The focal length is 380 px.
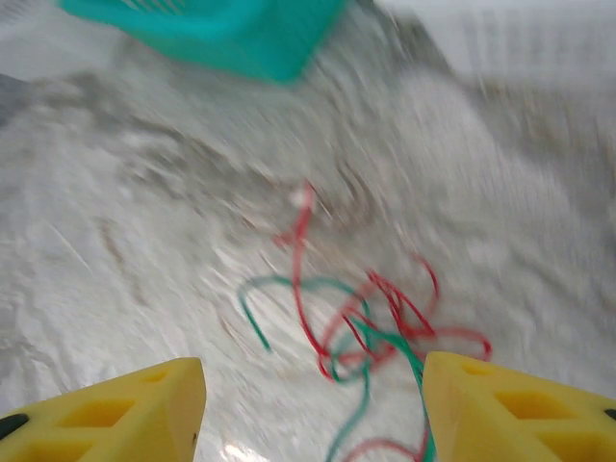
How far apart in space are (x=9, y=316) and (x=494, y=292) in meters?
0.454

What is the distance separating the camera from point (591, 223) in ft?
0.675

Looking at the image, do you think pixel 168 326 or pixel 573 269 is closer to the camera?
pixel 573 269

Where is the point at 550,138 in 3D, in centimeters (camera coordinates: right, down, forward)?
(14.8, -5.7, 22.9)

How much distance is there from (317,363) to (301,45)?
9.56 inches

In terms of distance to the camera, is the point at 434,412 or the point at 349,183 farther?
the point at 349,183

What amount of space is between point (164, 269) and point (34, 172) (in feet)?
0.901

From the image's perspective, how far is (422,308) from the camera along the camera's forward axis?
227 millimetres

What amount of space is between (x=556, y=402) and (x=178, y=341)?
273 millimetres

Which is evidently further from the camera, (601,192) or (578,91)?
(578,91)

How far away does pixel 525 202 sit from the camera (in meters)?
0.223

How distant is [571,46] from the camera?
0.188 m

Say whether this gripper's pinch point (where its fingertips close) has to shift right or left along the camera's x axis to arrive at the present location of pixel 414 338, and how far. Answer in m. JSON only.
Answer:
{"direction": "right", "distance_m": 0.062}

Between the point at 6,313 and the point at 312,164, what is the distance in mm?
360

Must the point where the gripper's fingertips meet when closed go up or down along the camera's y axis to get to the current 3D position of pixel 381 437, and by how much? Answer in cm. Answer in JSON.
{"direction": "down", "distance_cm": 8.2}

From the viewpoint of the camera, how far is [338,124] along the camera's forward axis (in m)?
0.296

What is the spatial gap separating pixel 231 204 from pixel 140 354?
5.59 inches

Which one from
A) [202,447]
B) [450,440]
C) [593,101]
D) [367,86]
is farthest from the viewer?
[367,86]

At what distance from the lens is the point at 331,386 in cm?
23.3

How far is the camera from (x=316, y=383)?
238 mm

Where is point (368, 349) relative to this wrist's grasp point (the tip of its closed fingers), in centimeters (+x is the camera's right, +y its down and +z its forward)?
(3.5, 3.8, 13.9)

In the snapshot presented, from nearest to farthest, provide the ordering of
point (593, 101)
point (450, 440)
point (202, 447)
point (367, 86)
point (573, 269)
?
point (450, 440) → point (573, 269) → point (593, 101) → point (202, 447) → point (367, 86)

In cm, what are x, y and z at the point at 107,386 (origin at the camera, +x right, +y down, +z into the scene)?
(-4.1, 3.1, 7.5)

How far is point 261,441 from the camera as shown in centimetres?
24.0

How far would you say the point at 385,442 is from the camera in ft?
0.695

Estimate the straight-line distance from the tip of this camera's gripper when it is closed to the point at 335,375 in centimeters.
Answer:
15.3

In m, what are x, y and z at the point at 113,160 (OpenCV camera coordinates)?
(-0.210, -0.076, 0.400)
